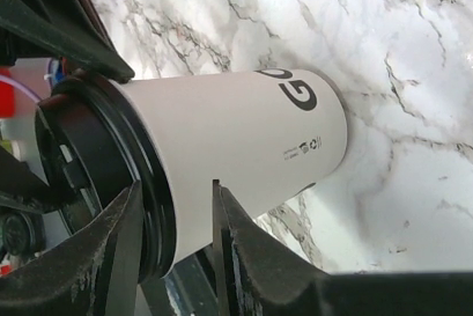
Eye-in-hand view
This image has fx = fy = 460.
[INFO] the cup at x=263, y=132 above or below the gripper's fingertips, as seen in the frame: above
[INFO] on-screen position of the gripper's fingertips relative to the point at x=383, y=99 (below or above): below
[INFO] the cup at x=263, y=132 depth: 7.5 inches
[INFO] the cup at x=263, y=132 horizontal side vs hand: right
